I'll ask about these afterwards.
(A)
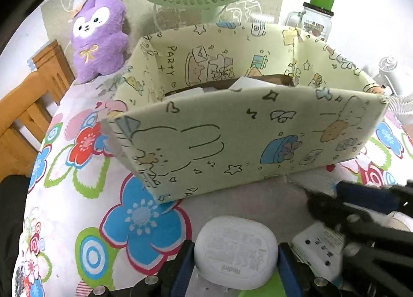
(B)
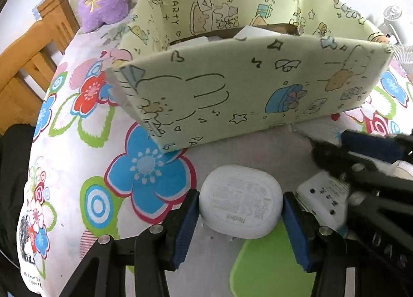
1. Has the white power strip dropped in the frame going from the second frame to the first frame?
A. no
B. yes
B.
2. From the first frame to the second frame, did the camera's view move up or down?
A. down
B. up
A.
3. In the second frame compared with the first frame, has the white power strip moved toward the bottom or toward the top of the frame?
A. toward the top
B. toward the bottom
A.
